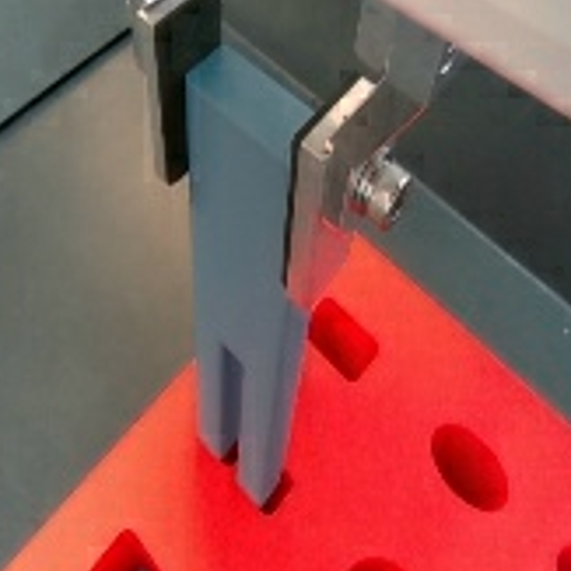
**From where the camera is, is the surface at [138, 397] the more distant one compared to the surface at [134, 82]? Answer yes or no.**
No

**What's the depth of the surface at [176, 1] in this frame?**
12.6 centimetres

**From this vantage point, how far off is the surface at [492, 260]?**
38.0 centimetres

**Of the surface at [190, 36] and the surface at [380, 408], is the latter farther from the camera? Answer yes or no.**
Yes

